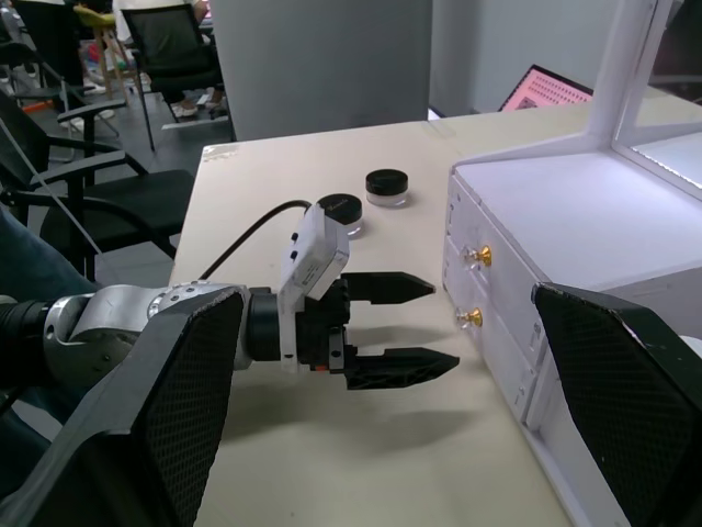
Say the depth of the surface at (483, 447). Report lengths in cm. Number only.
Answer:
27.5
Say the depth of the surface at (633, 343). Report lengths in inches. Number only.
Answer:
2.7
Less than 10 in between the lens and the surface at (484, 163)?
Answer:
No
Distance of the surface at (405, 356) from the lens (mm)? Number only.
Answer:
276
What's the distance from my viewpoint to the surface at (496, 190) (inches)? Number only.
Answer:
11.9
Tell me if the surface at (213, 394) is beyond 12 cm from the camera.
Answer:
No
